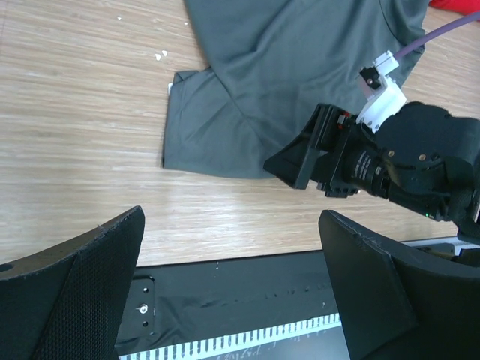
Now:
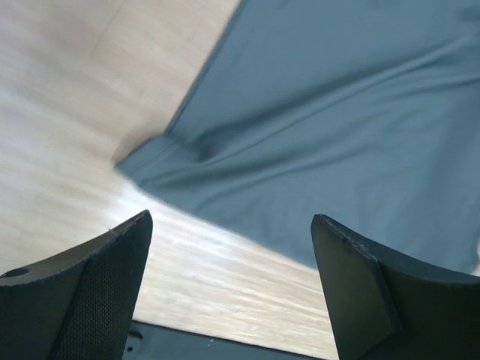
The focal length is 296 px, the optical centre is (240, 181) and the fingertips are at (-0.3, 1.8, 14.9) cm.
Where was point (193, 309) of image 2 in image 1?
[188, 240]
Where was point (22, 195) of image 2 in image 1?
out of view
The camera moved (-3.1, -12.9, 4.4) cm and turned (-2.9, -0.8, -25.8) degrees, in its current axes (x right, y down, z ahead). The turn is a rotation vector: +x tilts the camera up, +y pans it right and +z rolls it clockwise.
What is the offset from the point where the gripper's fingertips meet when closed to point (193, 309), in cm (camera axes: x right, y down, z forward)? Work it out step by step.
In image 1: (188, 240)
Lens distortion: small
With the camera's turn undone = (188, 240) rotated by (2.9, 0.8, 25.8) degrees = (175, 198)
Parallax in y = 198 - 309 = -111 px
Pixels from centre = 198 - 181 = 17 px
Depth = (focal length * move down - pixels from centre * move ahead) / parallax = (296 * (-12.9) - 17 * 4.4) / (-111) = (-3818.4 - 74.8) / (-111) = -3893.2 / (-111) = 35.1 cm
Right of the camera: about -5.7 cm
Down from the camera: about 15.2 cm
Offset = (right, down, depth) - fingertips = (-5.7, 15.2, 35.1) - (-0.3, 1.8, 14.9) = (-5.4, 13.4, 20.2) cm
Would closing now pinch that exact spot? no
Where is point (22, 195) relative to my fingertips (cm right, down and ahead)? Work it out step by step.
In image 1: out of view, so can't triangulate
Depth: about 25.7 cm
Right of the camera: about -19.2 cm
Down from the camera: about 1.2 cm
Offset = (right, down, depth) - fingertips = (-19.2, 1.2, 25.7) - (-0.3, 1.8, 14.9) = (-18.9, -0.6, 10.8) cm
Would closing now pinch that exact spot? no
